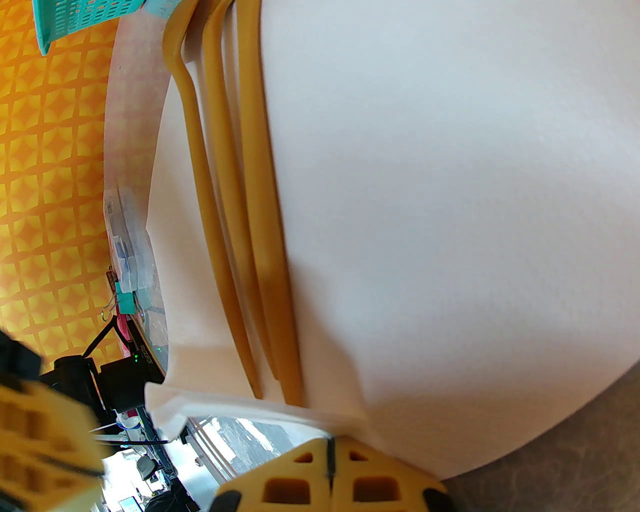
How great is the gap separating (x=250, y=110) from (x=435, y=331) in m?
0.072

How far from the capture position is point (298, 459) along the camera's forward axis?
0.246 ft

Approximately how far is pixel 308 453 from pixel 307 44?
10.3 cm

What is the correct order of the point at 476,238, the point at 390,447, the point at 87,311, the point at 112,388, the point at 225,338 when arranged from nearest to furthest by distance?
the point at 476,238 → the point at 390,447 → the point at 225,338 → the point at 112,388 → the point at 87,311

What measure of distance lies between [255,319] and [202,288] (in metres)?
0.054

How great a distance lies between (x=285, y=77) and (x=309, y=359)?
0.078 meters

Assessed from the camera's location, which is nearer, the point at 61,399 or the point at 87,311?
the point at 61,399

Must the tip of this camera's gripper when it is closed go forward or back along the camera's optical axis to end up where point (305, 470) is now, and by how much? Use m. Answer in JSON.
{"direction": "back", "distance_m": 0.020}

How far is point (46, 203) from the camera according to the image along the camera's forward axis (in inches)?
16.68

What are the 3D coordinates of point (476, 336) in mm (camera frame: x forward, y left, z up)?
(54, -27, -11)

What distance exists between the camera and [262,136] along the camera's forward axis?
8.3 cm

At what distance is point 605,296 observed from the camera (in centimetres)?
3.6

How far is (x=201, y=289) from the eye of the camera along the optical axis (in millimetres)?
145

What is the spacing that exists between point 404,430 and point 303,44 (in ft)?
0.319

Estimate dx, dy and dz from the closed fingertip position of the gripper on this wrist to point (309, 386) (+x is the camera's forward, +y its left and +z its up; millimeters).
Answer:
(6, 6, 16)

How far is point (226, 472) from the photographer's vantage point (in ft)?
0.731

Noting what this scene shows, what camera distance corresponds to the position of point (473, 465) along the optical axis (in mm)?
58

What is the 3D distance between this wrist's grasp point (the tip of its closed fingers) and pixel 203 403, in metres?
0.043

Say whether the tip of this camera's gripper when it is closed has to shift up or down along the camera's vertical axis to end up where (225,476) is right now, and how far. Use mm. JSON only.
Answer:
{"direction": "down", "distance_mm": 120}

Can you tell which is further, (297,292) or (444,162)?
(297,292)

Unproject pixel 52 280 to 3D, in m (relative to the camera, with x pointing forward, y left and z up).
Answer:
(0.473, 0.519, -0.011)

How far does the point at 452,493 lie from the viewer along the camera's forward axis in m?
0.063

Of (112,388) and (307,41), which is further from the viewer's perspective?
(112,388)

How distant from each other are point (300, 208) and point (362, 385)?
0.151ft

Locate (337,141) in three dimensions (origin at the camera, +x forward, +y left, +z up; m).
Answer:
(0.069, -0.003, 0.029)

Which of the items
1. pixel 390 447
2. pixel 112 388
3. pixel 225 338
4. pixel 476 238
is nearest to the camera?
pixel 476 238

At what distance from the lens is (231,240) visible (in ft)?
0.329
